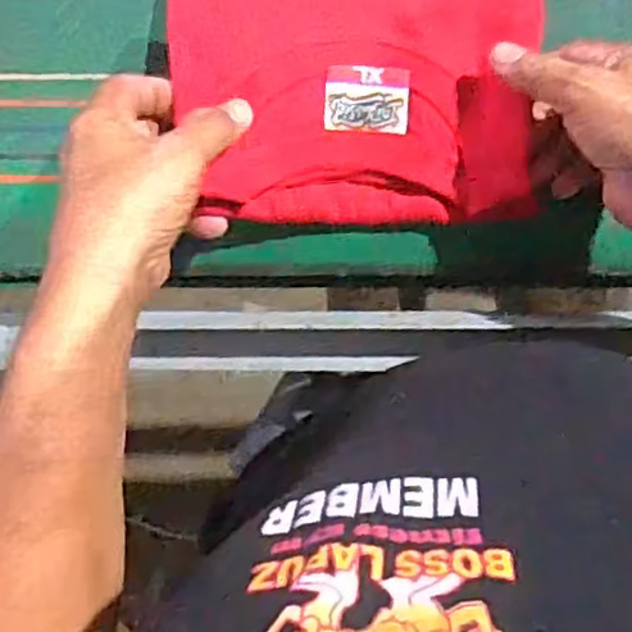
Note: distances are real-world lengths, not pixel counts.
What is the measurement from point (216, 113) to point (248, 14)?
88 mm

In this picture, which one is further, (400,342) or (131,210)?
(400,342)

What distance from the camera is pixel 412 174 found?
461 mm

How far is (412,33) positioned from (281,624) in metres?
0.344

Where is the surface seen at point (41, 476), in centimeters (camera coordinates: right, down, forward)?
(-12.0, 6.9, 35.8)

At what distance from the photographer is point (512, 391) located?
1.420ft

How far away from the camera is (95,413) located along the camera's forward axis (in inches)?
14.75

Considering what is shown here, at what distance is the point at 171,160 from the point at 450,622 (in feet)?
0.807

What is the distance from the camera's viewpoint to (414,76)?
451mm

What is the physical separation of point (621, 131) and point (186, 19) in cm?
25.1

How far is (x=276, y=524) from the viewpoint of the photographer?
0.915 feet

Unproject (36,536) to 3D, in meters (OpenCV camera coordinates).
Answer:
(-0.121, 0.095, 0.357)

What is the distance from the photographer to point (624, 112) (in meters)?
0.362

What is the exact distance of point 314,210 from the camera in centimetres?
47.1

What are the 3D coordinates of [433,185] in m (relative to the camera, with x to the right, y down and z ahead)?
(0.070, -0.078, 0.459)

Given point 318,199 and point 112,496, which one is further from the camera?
point 318,199

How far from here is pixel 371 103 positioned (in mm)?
456

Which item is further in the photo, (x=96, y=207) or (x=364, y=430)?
(x=364, y=430)

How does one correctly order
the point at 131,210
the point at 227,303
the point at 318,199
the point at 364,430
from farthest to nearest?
the point at 227,303 → the point at 318,199 → the point at 364,430 → the point at 131,210

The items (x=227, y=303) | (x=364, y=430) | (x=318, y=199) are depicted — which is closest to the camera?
(x=364, y=430)

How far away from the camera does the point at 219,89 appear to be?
1.475 feet

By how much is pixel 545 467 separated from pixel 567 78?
18.9 cm

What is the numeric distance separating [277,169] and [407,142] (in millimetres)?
79
